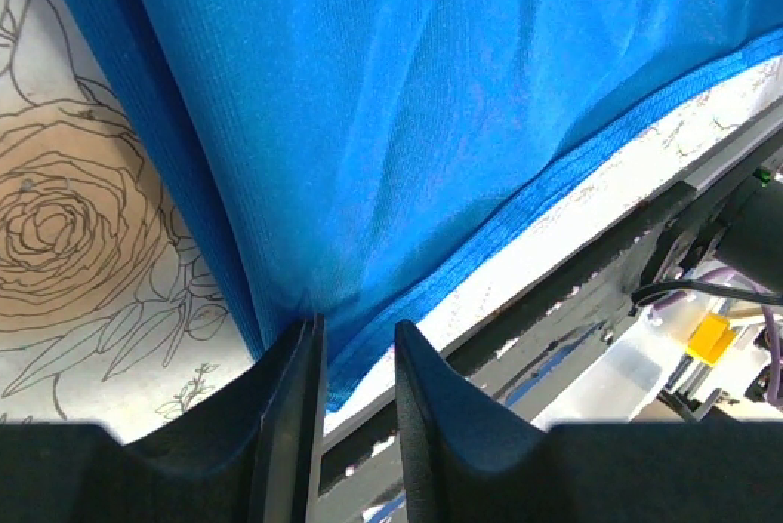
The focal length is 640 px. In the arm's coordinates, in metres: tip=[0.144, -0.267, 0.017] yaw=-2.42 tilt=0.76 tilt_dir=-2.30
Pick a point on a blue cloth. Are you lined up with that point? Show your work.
Blue cloth: pixel (388, 52)
Spot straight below the gripper: (338, 312)
Offset right in the picture: about 0.014 m
Offset up in the picture: about 0.062 m
Picture right, in the arm's axes = (cos(yaw), sin(yaw)) = (cos(-2.42), sin(-2.42)) = (-0.751, -0.661)
Picture up, in the arm's axes = (-sin(yaw), cos(yaw)) = (0.661, -0.751)
Move = offset right * picture right + offset up * picture up = 0.014 * (-0.751, -0.661) + 0.062 * (0.661, -0.751) = (0.030, -0.056) m
Goal = tip + move = (0.144, -0.267) + (0.030, -0.056) = (0.174, -0.323) m
Length of the move = sqrt(0.030^2 + (-0.056)^2) = 0.064 m
Lined up (within 0.02 m)? 0.064 >= 0.02, so no
